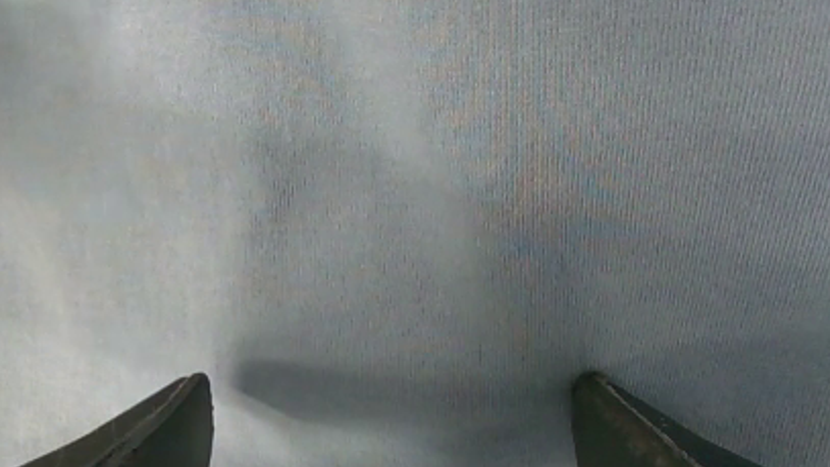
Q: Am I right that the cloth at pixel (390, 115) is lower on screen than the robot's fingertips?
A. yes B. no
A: B
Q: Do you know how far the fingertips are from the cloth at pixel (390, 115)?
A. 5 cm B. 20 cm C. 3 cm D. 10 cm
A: A
